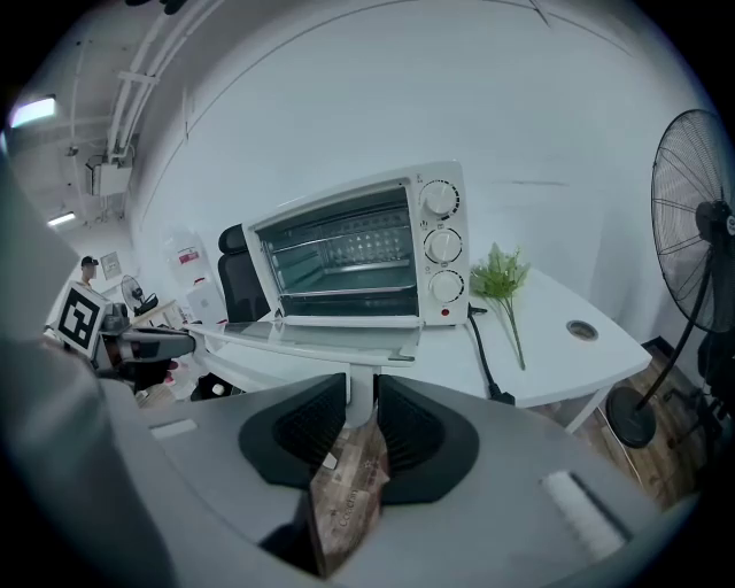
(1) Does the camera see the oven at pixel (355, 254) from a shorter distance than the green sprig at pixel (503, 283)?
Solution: Nope.
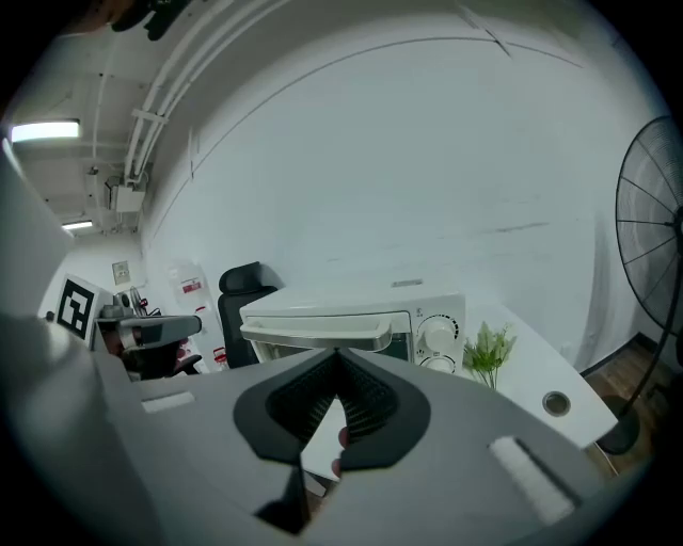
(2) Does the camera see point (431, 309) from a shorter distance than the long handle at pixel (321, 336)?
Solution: Yep.
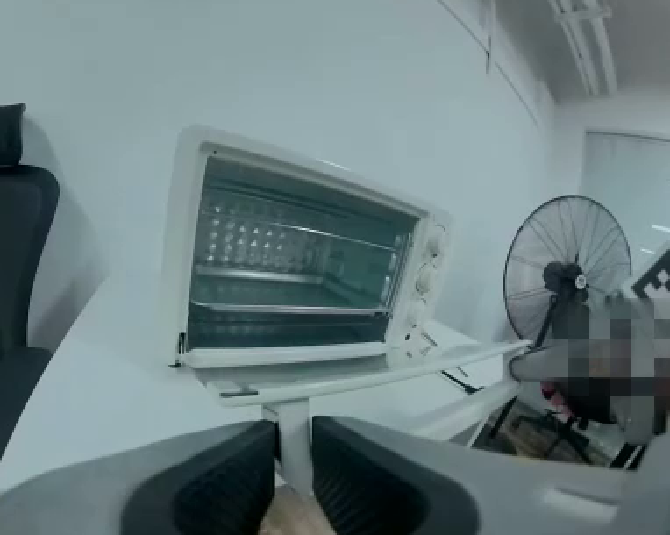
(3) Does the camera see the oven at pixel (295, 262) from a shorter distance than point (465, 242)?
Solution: Yep.
